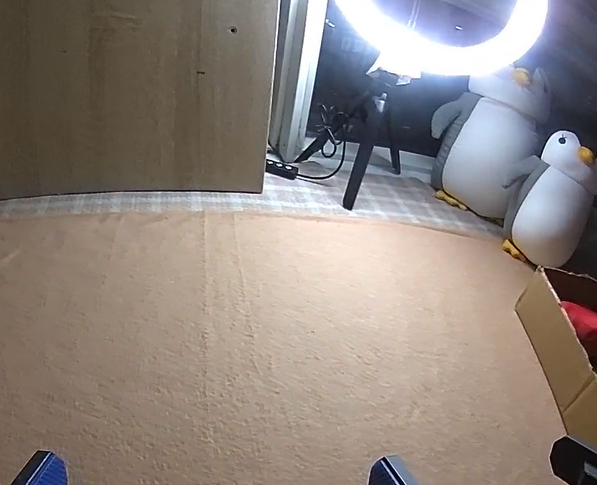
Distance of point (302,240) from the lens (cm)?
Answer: 45.9
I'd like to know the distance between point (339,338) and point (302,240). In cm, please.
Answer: 14.1
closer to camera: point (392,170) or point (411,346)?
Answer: point (411,346)
